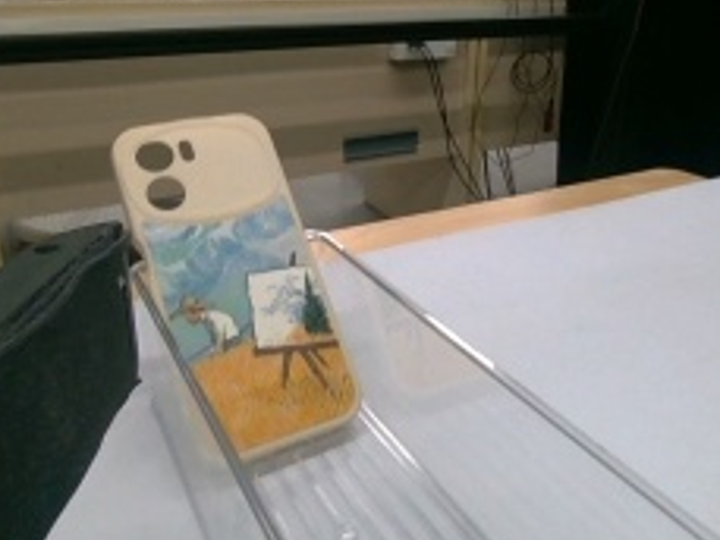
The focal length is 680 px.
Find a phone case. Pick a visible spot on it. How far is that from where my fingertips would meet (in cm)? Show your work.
Where the fingertips would meet: pixel (430, 252), depth ≈ 11.4 cm
Phone case: pixel (234, 280), depth ≈ 31.9 cm
Forward = object depth - fingertip depth = 31.9 - 11.4 = 20.5 cm
Right of the fingertips ≈ -7.4 cm
Down from the fingertips ≈ 2.7 cm
Straight-line distance = sqrt(forward^2 + right^2 + down^2) = sqrt(20.5^2 + (-7.4)^2 + 2.7^2) = 22.0 cm
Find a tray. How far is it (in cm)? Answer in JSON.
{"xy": [457, 491], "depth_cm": 28.3}
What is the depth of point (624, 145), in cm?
163.6
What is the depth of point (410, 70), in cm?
171.1
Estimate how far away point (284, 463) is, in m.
0.297
